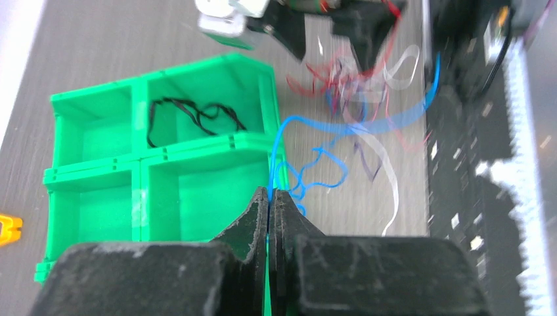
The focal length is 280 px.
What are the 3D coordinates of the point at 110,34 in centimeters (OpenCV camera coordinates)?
(-31.2, -23.0, 52.1)

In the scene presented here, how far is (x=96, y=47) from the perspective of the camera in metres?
0.52

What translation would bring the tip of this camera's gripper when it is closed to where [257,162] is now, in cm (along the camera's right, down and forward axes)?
(-2.8, -1.3, 26.1)

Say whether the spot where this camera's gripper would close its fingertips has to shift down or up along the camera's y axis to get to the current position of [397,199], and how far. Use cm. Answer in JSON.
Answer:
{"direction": "down", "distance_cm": 3.7}

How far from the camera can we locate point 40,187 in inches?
18.45

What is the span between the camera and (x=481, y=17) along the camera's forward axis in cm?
36.1

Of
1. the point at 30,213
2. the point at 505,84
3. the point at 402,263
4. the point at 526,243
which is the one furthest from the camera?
the point at 30,213

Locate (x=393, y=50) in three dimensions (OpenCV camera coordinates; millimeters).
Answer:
(174, -164, 429)

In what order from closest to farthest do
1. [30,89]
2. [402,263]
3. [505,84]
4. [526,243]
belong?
[402,263]
[526,243]
[505,84]
[30,89]

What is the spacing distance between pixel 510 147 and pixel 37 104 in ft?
2.49

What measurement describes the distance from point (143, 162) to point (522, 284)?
48.3 cm

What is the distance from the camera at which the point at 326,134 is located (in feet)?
1.36

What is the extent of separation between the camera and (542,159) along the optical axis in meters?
0.36

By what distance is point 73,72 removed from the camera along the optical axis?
1.684 ft

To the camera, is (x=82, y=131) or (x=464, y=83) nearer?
(x=464, y=83)

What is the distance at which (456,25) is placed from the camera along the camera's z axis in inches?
15.40

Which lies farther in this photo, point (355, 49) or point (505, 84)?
point (505, 84)

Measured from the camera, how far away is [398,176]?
385 mm

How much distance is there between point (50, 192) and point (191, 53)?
0.30 metres

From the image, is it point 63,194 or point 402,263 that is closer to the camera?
point 402,263

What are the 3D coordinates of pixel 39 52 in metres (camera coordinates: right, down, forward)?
(-0.457, -0.202, 0.538)

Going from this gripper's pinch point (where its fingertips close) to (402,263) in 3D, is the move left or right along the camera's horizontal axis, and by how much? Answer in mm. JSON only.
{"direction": "right", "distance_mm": 18}

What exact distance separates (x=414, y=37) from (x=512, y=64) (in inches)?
5.35

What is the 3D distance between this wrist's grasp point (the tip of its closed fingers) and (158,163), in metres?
0.26

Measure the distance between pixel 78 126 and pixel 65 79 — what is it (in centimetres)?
11.7

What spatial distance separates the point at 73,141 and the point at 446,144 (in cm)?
56.4

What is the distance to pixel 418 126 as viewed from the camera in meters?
0.40
